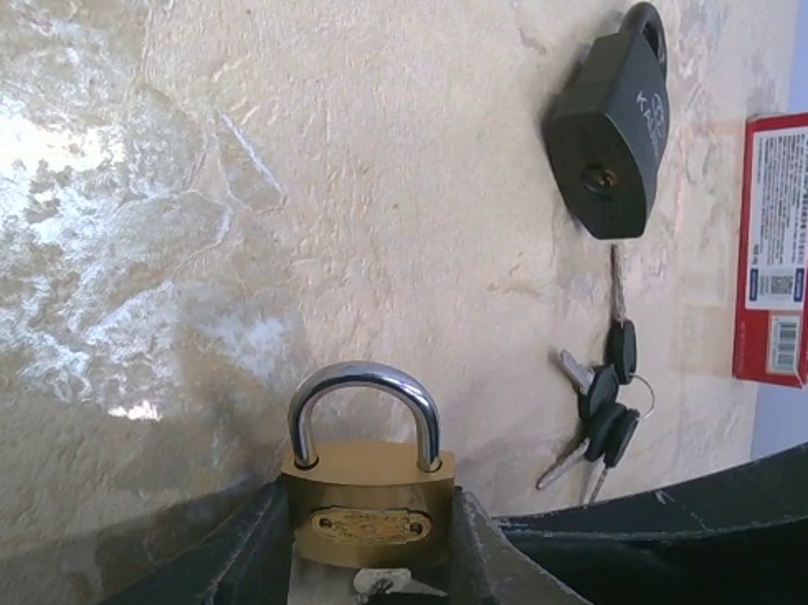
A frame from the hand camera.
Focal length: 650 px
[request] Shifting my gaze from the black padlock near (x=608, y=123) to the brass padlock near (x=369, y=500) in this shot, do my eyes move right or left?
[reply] left
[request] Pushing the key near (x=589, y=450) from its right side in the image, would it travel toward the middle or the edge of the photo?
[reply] the middle
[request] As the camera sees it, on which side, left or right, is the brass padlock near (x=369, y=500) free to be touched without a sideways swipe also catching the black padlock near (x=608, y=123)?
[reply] left
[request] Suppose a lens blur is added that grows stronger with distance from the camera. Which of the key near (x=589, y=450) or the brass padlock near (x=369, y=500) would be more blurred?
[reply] the key
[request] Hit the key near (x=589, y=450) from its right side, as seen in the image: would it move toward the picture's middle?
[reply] yes
